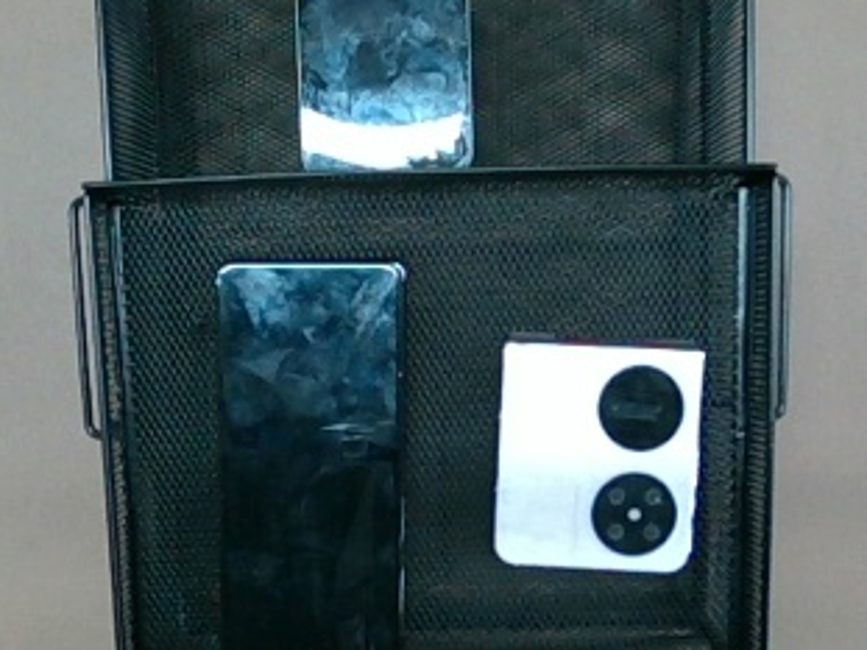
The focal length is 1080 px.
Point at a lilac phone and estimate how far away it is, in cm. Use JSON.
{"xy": [600, 456], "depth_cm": 40.3}
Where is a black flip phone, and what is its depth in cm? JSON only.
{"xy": [386, 71], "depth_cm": 44.7}
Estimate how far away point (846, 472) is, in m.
0.546
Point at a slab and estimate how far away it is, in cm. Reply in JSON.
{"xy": [310, 467], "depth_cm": 41.7}
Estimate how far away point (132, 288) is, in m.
0.414
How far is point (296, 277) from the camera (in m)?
0.404
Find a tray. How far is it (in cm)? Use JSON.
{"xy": [427, 182], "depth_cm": 39.7}
